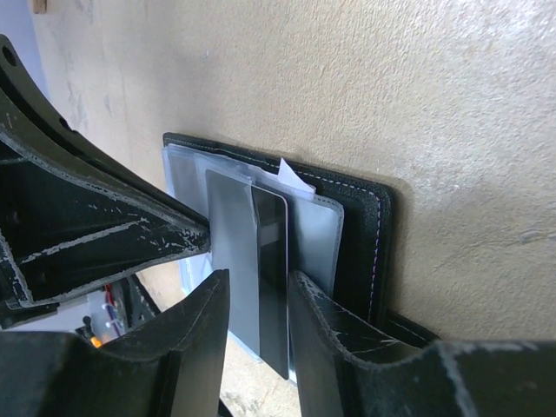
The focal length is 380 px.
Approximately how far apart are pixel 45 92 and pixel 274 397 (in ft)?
1.982

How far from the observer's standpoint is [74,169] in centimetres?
14.0

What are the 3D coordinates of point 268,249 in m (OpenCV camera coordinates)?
(-0.004, 0.016, 0.148)

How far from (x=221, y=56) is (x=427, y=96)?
0.323ft

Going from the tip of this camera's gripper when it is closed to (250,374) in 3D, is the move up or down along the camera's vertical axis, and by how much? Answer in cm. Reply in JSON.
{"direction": "down", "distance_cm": 7.1}

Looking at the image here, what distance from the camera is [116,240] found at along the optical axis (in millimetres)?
164

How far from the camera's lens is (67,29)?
1.206ft

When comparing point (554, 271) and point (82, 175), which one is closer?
point (554, 271)

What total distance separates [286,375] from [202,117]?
0.420 ft

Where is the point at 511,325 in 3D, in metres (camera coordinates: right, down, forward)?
(0.055, 0.028, 0.091)

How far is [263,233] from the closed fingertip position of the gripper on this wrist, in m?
0.019

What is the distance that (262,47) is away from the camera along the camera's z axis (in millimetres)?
138

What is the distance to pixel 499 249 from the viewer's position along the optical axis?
0.089 metres

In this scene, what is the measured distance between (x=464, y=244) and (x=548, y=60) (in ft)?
0.142

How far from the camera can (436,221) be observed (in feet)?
0.328

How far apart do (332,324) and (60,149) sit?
0.397 feet

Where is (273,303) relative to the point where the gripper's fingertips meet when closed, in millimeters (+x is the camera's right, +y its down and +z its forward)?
(6, 11, 9)

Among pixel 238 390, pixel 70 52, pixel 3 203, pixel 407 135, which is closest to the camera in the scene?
pixel 407 135

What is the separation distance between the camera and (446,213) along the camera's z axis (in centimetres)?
9.7

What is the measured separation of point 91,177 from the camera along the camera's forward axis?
144mm

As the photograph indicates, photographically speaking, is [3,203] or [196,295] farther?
[3,203]

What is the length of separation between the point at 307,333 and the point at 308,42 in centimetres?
8.8

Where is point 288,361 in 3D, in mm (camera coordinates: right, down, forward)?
(4, 65, 159)

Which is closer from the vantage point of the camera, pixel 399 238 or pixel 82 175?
pixel 399 238

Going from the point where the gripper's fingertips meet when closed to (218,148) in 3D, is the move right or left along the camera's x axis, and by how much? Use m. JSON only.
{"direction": "left", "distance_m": 0.020}

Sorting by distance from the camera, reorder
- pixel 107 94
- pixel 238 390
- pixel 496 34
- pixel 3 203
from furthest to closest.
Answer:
pixel 107 94 > pixel 238 390 > pixel 3 203 > pixel 496 34

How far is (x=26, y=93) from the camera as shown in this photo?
14.4 cm
